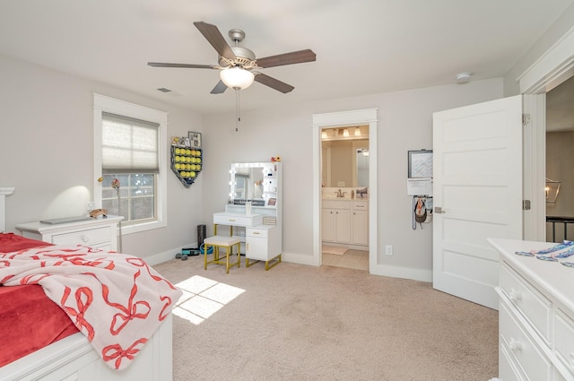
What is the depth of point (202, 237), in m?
4.707
